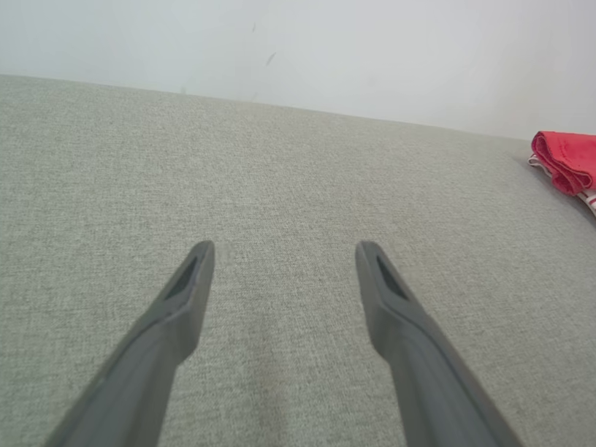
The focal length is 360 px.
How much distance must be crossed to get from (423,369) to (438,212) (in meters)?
0.225

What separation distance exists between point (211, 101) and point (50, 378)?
0.278 m

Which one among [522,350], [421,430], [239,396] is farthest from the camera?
[522,350]

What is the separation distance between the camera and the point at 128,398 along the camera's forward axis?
6.1 cm

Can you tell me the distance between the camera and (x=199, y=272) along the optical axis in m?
0.091

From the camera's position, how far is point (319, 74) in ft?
1.816

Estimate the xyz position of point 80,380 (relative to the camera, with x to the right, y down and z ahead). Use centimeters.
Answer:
(-7.7, 5.6, 12.2)

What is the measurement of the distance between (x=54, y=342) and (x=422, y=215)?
0.232 m

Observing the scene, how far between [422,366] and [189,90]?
52.0 centimetres

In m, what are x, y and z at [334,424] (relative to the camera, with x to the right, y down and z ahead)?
(0.014, 0.078, 0.140)

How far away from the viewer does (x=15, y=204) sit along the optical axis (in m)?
0.167

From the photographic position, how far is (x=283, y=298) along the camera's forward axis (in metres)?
0.172

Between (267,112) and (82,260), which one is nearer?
(82,260)

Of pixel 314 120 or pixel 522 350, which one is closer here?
pixel 522 350

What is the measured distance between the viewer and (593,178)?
34.9cm

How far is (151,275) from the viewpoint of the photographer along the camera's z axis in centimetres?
16.0

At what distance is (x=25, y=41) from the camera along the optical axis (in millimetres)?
397

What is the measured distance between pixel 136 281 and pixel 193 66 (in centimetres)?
41.6

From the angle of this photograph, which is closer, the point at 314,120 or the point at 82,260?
the point at 82,260

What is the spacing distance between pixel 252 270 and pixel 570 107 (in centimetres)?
91.7

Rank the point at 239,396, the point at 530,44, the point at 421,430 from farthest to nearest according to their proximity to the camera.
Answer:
1. the point at 530,44
2. the point at 239,396
3. the point at 421,430

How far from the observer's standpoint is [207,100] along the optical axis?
339 millimetres

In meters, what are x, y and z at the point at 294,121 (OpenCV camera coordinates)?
(-0.004, -0.098, 0.341)
